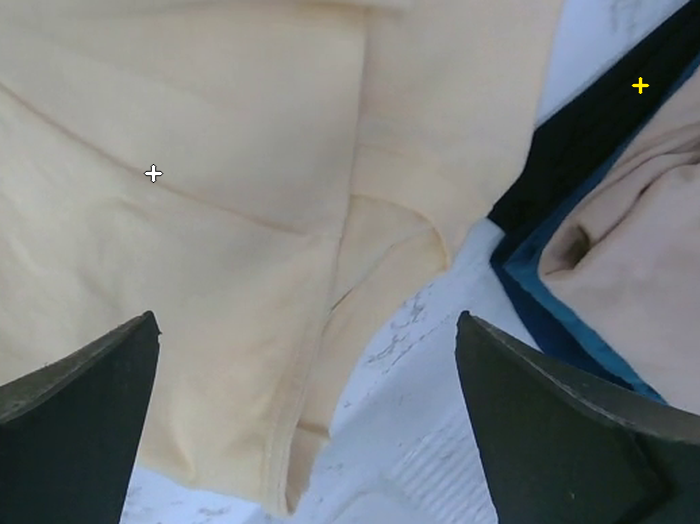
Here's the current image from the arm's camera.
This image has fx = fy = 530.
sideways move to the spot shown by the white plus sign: 6.4 centimeters left
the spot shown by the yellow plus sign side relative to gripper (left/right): right
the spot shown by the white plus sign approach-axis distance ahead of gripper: 8.9 centimeters
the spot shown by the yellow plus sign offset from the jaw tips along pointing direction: 17.4 centimeters
